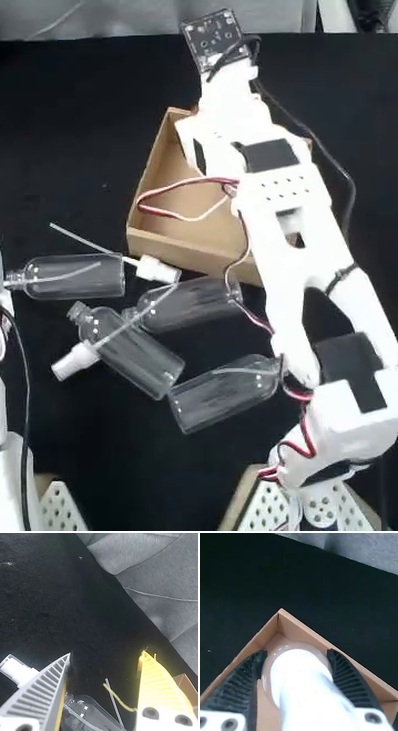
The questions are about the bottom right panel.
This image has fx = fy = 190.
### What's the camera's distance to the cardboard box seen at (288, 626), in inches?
approximately 8.1 inches

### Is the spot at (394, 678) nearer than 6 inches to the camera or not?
nope

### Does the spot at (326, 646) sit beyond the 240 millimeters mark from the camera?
nope

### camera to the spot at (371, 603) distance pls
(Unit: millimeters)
approximately 270 millimeters

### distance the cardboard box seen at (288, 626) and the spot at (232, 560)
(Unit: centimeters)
approximately 15.2 centimeters

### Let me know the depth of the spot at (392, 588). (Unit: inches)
approximately 11.1 inches

